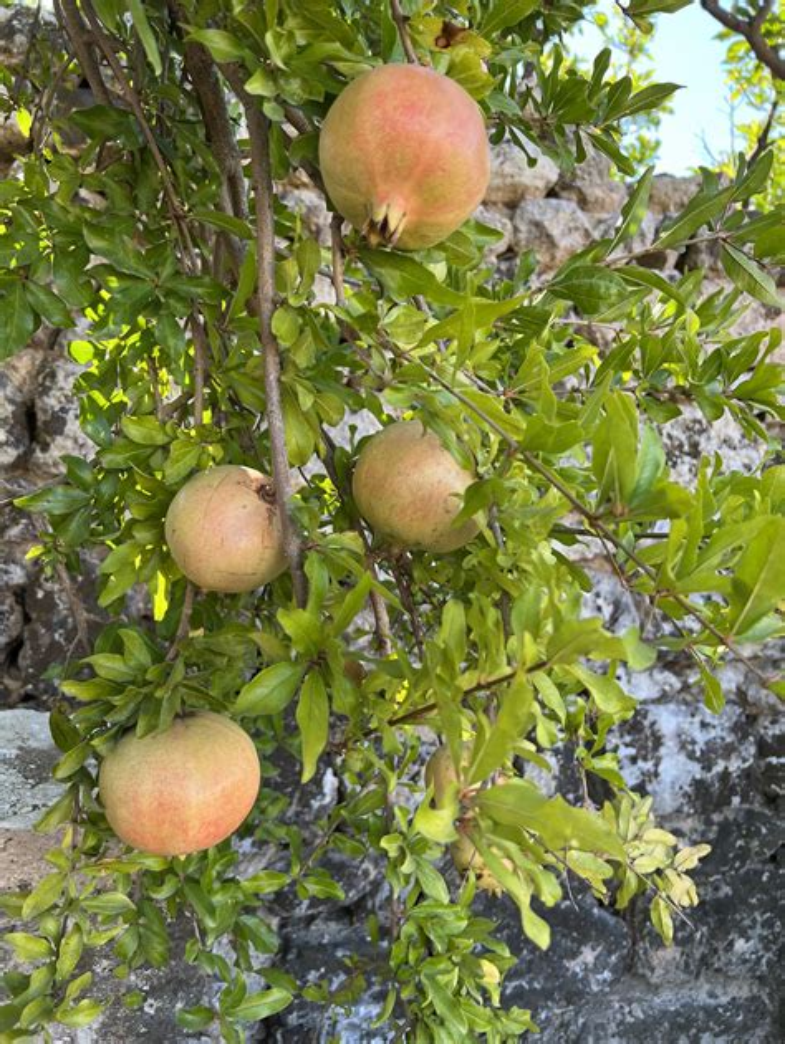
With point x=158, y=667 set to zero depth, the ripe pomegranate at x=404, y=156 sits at -109 mm.
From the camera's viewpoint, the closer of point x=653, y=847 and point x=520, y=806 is point x=520, y=806.
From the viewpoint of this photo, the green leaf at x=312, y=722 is 717 mm away.
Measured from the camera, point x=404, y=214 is 686 mm away.
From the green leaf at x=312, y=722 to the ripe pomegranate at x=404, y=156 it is 295 mm.
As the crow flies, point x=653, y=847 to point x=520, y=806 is 506 mm.
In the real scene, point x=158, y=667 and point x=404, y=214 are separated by 292 mm, point to point.
